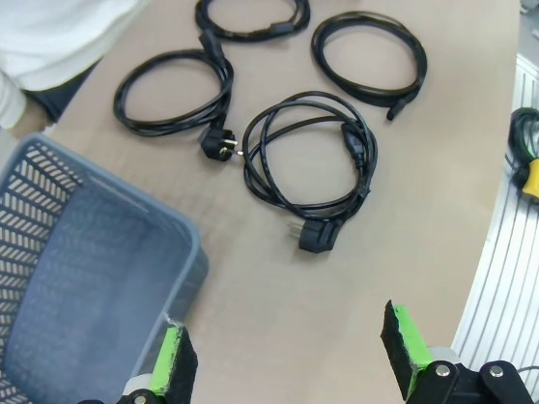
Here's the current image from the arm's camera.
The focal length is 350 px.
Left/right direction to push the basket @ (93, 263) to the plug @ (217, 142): right.
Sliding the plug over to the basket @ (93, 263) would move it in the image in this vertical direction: down.
